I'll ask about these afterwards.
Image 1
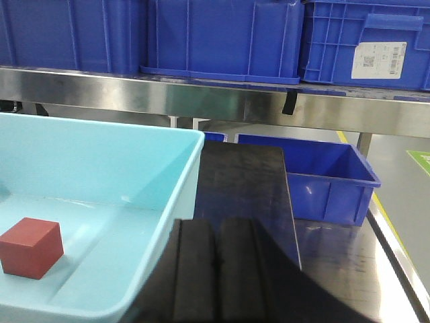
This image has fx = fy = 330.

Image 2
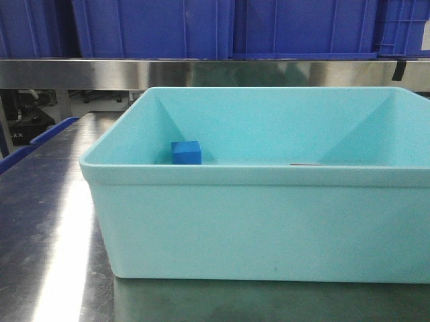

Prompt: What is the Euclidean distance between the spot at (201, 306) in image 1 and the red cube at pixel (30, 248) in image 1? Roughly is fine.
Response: 239 mm

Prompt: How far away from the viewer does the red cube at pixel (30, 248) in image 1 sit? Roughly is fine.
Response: 261 mm

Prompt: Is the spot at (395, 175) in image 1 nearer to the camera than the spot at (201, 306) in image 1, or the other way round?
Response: the spot at (201, 306) in image 1

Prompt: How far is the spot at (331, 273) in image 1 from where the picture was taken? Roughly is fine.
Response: 887 mm

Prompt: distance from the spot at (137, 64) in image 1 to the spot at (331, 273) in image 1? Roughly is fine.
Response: 717 mm

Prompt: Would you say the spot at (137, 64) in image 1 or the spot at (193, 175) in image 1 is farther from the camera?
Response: the spot at (137, 64) in image 1

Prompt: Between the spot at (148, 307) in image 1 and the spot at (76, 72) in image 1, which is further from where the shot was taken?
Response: the spot at (76, 72) in image 1

